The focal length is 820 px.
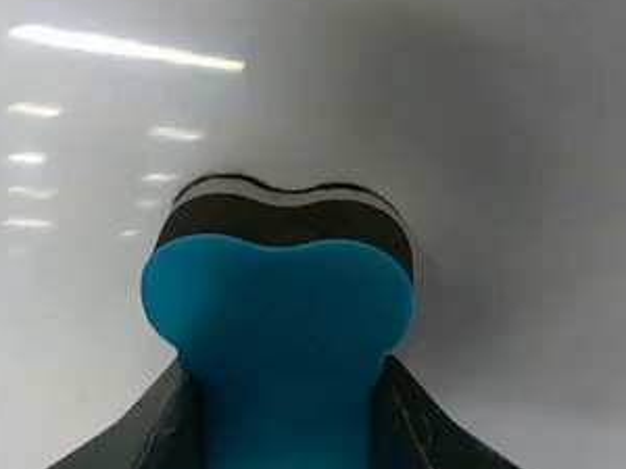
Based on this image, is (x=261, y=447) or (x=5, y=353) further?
(x=5, y=353)

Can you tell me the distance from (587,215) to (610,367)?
0.129ft

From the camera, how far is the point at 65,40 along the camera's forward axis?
135mm

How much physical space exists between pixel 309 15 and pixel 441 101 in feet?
0.084

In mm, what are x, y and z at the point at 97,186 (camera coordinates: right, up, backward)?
(-41, 9, -154)

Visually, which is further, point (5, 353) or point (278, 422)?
point (5, 353)

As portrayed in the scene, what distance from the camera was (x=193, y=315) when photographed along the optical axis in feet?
0.422

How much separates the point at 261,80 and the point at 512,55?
0.132 ft

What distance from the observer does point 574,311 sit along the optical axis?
15.7 cm

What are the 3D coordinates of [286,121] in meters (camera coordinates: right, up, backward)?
(-0.005, 0.019, -0.141)

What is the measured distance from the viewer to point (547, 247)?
0.489 ft

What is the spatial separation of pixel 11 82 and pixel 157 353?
0.070 m

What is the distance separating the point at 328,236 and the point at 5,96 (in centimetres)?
6.4

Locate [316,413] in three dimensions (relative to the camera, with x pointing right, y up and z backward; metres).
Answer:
(0.000, -0.030, -0.134)

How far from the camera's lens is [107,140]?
14.7cm

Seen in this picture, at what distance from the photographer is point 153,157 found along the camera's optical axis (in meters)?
0.149

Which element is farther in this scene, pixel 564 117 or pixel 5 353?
pixel 5 353

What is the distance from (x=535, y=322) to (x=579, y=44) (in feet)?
0.190

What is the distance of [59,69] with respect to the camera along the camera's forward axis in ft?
0.455

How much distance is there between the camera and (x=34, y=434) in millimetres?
205

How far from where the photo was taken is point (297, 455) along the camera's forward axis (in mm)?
136
